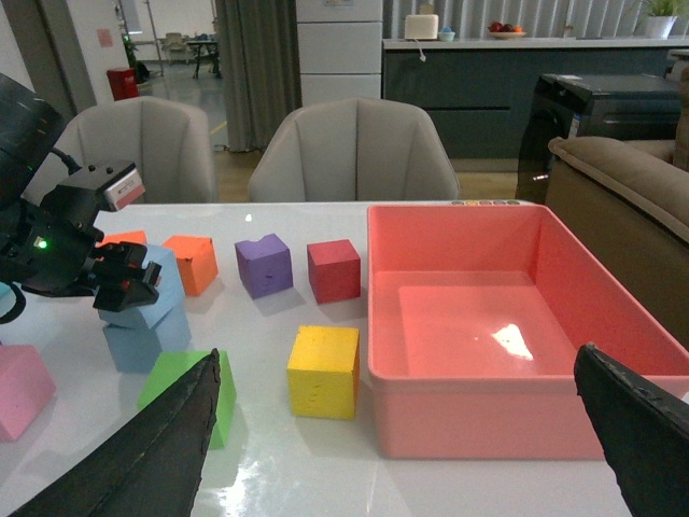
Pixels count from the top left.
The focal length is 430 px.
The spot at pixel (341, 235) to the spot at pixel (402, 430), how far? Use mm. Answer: ~446 millimetres
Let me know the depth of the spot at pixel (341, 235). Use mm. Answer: ~747 millimetres
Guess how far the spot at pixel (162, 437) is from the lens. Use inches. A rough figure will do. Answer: ~3 inches
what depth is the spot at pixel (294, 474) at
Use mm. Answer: ~362 millimetres
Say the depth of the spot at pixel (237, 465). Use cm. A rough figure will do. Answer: ~37 centimetres
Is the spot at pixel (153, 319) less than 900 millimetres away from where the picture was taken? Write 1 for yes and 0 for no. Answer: 1
